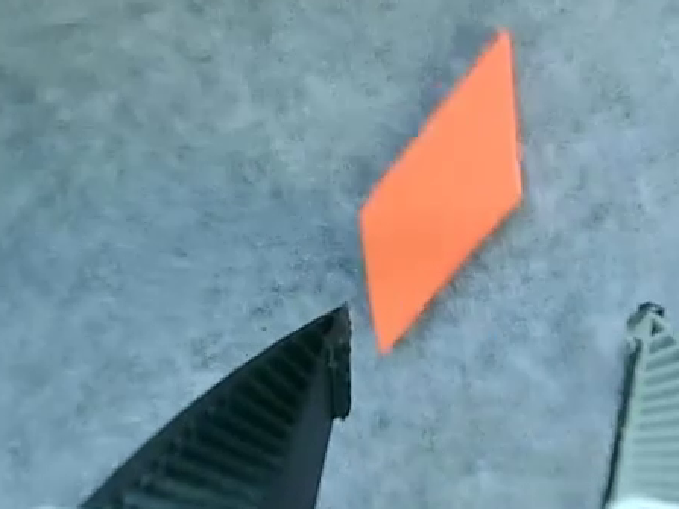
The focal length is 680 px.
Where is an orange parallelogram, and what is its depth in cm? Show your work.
Position in the image: (442, 192)
Edge pixels: (400, 155), (493, 231)
Span in pixels = √((493 − 400)² + (231 − 155)²) = 120 px
Real span ≈ 2.6 cm
Depth = focal length × real span ÷ span in pixels = 680 × 2.6 ÷ 120 = 14.7 cm
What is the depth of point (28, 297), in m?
0.173
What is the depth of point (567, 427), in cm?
16.4
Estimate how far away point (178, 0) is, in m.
0.152
